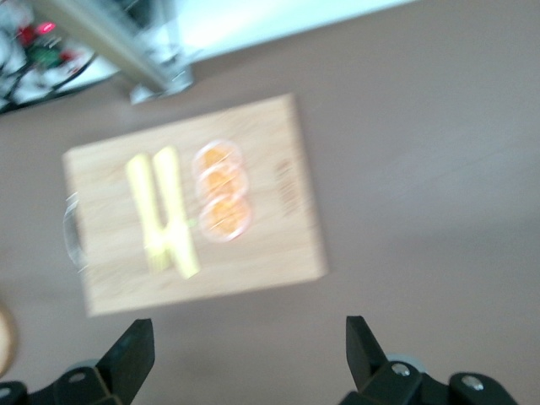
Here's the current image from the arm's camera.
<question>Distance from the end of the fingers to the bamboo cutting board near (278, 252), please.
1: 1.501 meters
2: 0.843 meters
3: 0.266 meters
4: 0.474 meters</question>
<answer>3: 0.266 meters</answer>
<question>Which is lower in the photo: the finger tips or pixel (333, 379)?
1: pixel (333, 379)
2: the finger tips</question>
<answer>1: pixel (333, 379)</answer>
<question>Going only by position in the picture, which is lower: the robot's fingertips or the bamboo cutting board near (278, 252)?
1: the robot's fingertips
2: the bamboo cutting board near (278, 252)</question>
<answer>1: the robot's fingertips</answer>
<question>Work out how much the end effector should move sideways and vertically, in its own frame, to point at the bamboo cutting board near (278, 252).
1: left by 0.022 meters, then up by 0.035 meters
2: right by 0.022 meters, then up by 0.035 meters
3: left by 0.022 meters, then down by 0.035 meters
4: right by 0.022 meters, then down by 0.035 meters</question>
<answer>4: right by 0.022 meters, then down by 0.035 meters</answer>
